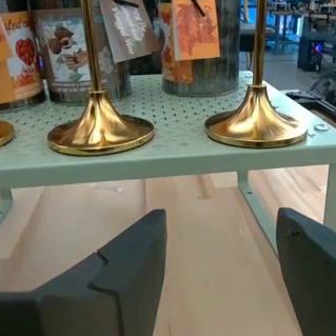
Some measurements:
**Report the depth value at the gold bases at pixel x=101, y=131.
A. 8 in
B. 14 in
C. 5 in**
A

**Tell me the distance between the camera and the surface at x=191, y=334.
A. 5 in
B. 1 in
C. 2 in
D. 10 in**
D

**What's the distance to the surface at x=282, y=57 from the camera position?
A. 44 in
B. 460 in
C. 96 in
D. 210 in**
D

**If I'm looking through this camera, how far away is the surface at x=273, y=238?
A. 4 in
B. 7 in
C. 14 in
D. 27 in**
C

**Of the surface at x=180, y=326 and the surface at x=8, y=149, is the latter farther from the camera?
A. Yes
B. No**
B

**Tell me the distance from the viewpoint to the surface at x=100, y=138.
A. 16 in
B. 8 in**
B

